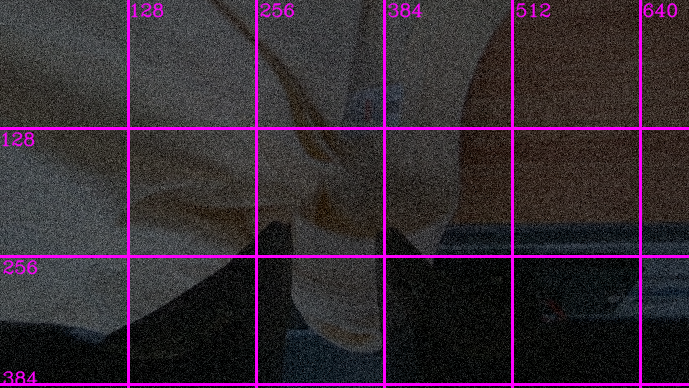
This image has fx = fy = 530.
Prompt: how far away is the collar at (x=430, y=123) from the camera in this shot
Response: 0.265 m.

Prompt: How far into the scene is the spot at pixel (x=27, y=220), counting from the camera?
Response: 0.344 m.

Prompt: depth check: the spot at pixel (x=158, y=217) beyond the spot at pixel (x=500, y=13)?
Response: Yes.

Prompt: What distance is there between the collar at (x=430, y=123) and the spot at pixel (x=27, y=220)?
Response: 0.271 m.

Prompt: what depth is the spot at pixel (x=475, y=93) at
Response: 0.257 m.

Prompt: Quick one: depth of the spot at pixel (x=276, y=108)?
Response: 0.260 m.

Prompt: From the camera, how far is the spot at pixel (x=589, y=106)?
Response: 0.263 m.

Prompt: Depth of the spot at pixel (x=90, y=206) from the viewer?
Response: 0.321 m.

